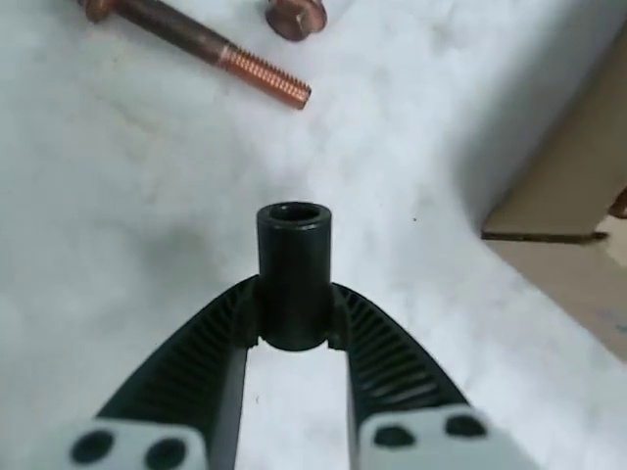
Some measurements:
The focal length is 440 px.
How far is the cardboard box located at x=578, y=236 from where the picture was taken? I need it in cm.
Maybe 11.3 centimeters.
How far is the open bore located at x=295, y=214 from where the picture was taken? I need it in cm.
Roughly 12.5 centimeters.
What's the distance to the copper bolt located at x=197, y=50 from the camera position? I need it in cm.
13.1 centimeters.
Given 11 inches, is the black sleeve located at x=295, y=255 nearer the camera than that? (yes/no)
Yes
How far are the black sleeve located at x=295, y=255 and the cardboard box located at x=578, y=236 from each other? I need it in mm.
Close to 72 millimeters.
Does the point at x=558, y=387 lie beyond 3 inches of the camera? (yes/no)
Yes
